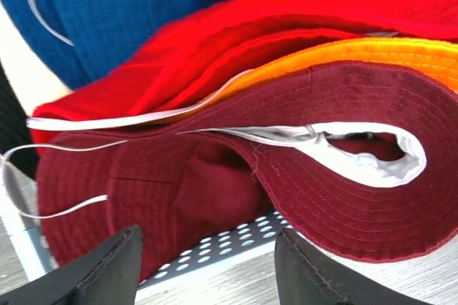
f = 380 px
**Horizontal position check: is the royal blue hat seen at x=86, y=16 right or left of the red hat seen at x=188, y=184 in the image?**
left

**With respect to the image's vertical axis, is the red hat seen at x=188, y=184 displaced down or up from the royal blue hat seen at x=86, y=16?**
down

